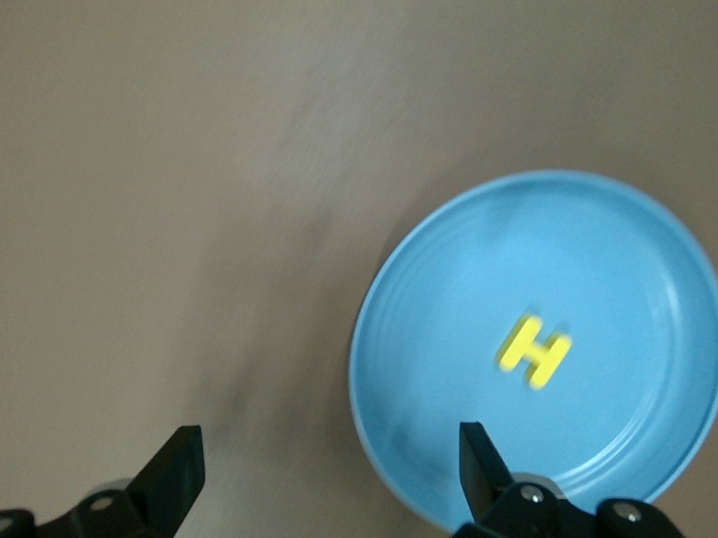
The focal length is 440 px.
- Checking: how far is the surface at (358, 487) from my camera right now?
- Somewhere near 24.9 cm.
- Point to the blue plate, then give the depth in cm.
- (450, 337), 23.6 cm
